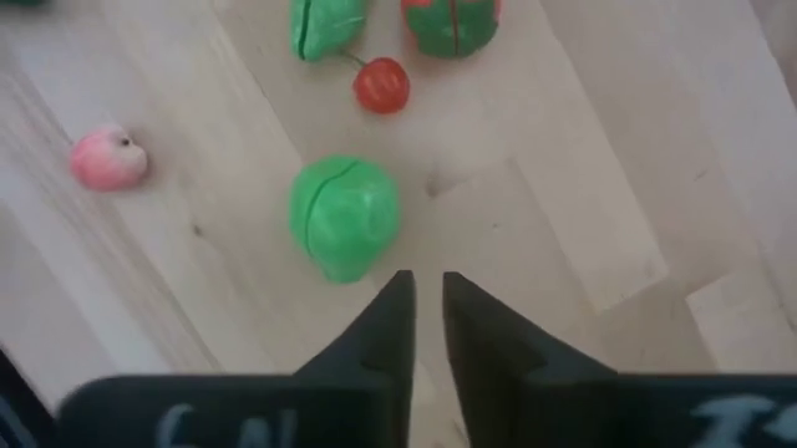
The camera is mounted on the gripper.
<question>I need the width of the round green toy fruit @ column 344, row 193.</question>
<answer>Around 4.8 centimeters across.</answer>
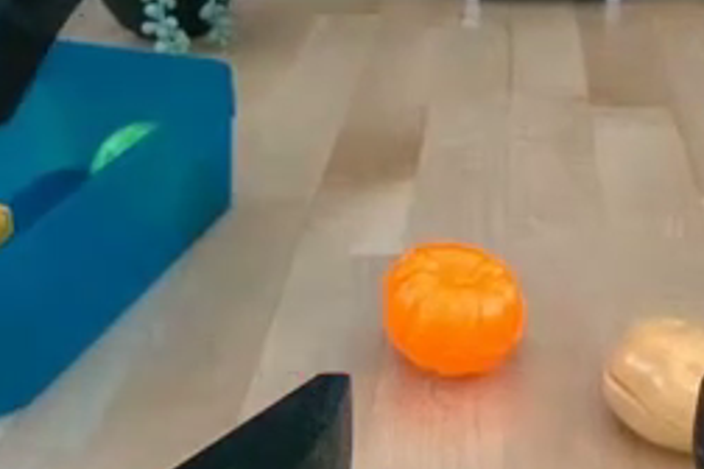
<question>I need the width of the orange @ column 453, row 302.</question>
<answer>Around 5.0 centimeters across.</answer>
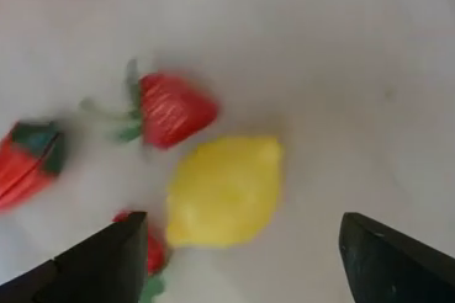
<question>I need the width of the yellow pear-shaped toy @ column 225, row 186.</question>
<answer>Around 4.4 centimeters across.</answer>
